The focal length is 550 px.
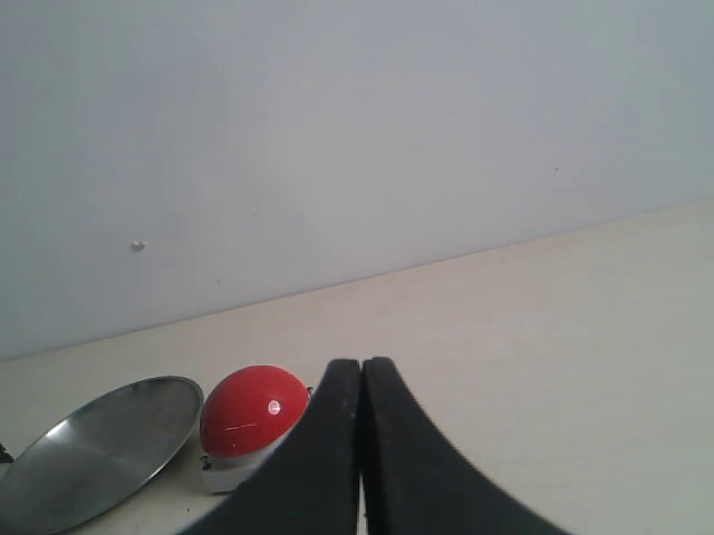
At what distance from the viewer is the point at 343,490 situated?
0.070 m

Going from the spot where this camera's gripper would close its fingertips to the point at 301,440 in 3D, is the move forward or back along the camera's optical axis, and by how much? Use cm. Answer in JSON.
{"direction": "back", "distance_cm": 3.7}

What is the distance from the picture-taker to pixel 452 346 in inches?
20.52

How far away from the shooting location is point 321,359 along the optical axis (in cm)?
57.1

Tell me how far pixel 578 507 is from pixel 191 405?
37.1cm

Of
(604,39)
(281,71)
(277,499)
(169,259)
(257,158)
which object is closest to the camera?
(277,499)

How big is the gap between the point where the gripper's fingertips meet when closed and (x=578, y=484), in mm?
288

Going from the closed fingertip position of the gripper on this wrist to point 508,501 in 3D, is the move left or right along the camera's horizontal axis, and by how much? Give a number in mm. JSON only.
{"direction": "right", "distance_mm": 17}

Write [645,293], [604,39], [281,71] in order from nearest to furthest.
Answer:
[645,293] → [604,39] → [281,71]

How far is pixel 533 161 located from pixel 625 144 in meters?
0.095

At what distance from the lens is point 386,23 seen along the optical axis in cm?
57.9

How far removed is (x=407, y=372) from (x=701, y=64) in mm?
428

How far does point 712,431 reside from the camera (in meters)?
0.351

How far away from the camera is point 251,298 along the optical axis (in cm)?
75.9

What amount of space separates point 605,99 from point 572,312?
0.237 meters

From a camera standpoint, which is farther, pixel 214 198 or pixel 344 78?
pixel 214 198

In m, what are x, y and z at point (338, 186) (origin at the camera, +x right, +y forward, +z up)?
(-0.020, 0.669, 0.071)

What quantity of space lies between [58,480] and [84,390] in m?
0.168

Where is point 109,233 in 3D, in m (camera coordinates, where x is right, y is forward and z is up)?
(-0.330, 0.745, 0.016)

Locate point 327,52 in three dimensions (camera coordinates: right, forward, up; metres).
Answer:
(-0.030, 0.601, 0.209)

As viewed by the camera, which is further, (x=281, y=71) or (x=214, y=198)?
(x=214, y=198)

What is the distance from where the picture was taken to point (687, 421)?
0.363 metres

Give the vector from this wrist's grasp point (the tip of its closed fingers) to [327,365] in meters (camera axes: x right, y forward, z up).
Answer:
(-0.030, 0.438, -0.088)

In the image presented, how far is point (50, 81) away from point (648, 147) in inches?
27.09

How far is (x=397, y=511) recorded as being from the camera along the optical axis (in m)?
0.065

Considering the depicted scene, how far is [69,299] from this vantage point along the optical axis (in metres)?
0.804

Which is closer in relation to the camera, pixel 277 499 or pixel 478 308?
pixel 277 499
